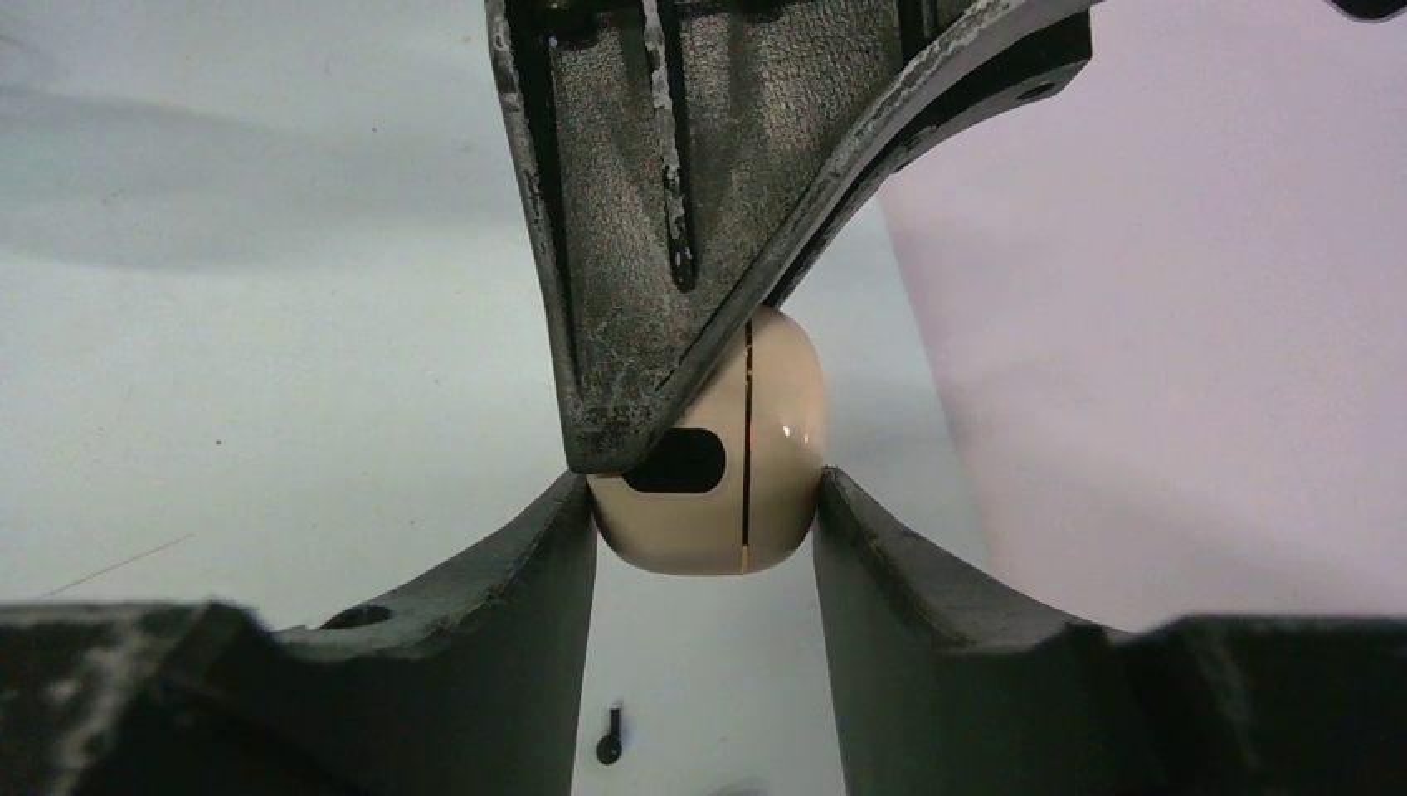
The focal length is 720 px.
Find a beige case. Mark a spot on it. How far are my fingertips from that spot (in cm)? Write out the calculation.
Where the fingertips would meet: at (706, 483), depth ≈ 14.9 cm
Beige case: at (705, 513), depth ≈ 12.9 cm
Ahead = object depth - fingertip depth = 12.9 - 14.9 = -2.0 cm
Right of the fingertips ≈ 0.0 cm
Down from the fingertips ≈ 0.3 cm
Distance = √(ahead² + right² + down²) = √((-2.0)² + 0.0² + 0.3²) = 2.0 cm
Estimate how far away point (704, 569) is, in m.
0.137
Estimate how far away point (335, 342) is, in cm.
39.6
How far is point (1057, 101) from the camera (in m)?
0.643
